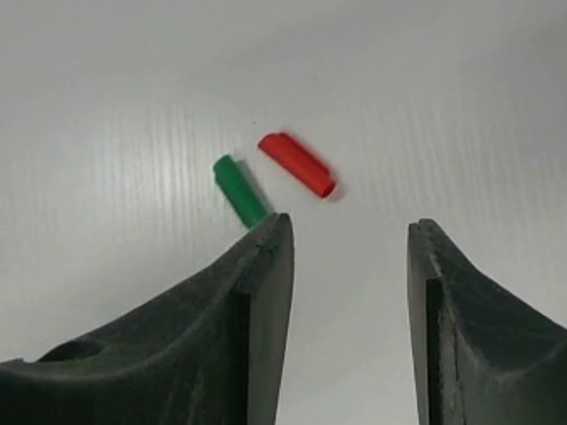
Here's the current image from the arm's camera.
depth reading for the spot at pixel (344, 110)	31.8 cm
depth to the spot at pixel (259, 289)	10.9 cm
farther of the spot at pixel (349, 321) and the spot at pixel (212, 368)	The spot at pixel (349, 321)
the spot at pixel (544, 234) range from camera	27.7 cm
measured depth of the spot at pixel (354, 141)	31.4 cm
